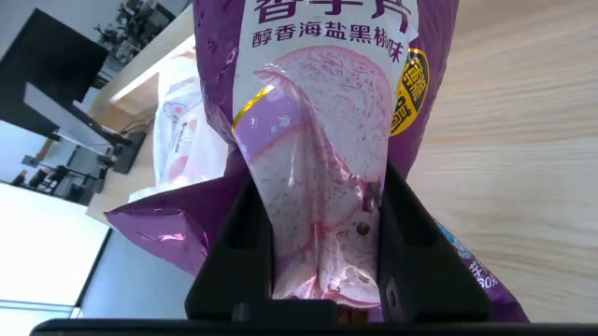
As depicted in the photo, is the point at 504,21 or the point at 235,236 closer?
the point at 235,236

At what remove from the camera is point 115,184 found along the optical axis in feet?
3.52

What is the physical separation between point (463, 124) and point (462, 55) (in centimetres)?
9.9

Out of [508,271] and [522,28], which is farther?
[522,28]

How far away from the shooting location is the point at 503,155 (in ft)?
0.96

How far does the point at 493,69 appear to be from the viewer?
339 mm

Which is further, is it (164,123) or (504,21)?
(164,123)

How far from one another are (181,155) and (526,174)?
0.48 meters

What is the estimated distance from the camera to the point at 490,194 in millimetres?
287

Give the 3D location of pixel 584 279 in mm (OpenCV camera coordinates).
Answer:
(211, 83, 225)

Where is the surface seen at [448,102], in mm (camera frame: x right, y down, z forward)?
(176, -76, 355)

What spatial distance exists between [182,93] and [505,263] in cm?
65.1

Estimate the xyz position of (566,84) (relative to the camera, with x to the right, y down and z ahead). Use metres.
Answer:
(0.254, -0.078, 0.288)

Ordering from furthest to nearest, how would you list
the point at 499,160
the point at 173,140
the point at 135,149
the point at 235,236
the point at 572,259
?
the point at 135,149
the point at 173,140
the point at 499,160
the point at 572,259
the point at 235,236

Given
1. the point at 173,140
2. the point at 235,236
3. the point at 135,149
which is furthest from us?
the point at 135,149

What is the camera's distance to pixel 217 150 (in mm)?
537

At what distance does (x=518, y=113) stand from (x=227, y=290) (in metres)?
0.34

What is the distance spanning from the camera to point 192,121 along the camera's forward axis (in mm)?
595

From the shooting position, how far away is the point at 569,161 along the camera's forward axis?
0.26 meters

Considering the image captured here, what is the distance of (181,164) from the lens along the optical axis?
52.5 cm

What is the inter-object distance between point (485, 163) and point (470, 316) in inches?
11.11

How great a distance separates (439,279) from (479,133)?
0.981 ft

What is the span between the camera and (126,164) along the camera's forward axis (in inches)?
40.63
